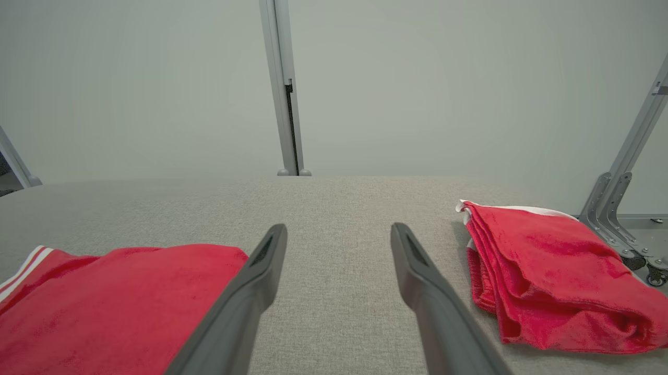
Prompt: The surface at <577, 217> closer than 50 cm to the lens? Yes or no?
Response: No.

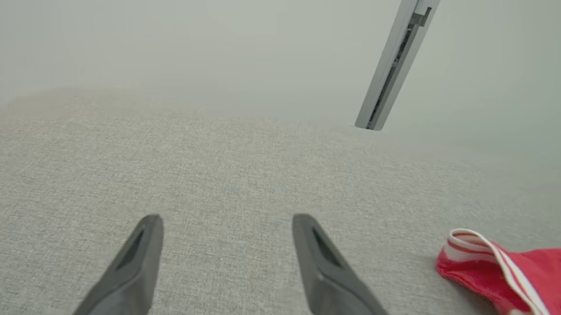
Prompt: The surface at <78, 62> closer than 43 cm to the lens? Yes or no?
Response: No.

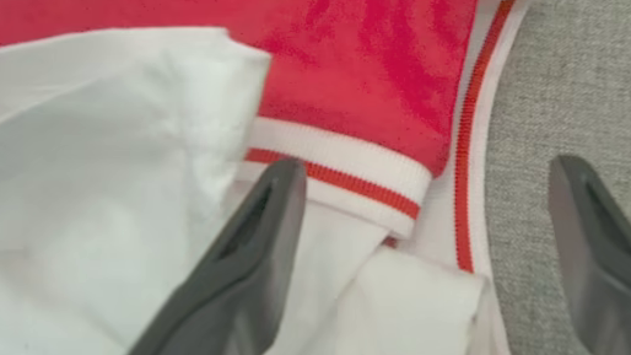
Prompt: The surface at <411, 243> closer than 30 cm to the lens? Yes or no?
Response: Yes.

